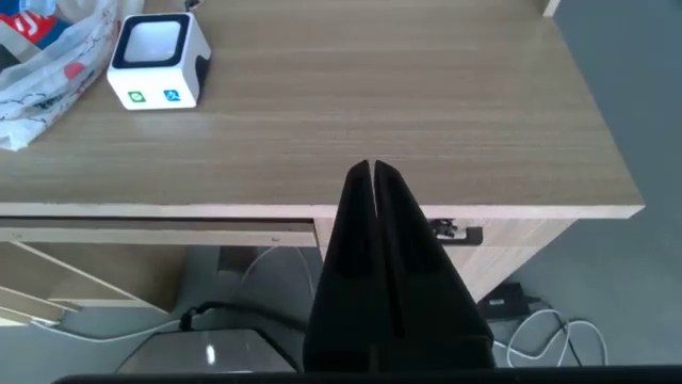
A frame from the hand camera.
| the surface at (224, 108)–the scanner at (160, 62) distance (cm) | 9.0 |
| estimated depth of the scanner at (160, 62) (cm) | 42.2 |
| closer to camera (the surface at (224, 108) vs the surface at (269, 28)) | surface at (224, 108) |
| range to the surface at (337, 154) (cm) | 42.2 |
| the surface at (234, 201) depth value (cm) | 39.1 |
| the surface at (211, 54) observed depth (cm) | 52.1 |
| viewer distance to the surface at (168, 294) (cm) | 103.0 |
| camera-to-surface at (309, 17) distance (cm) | 56.2 |
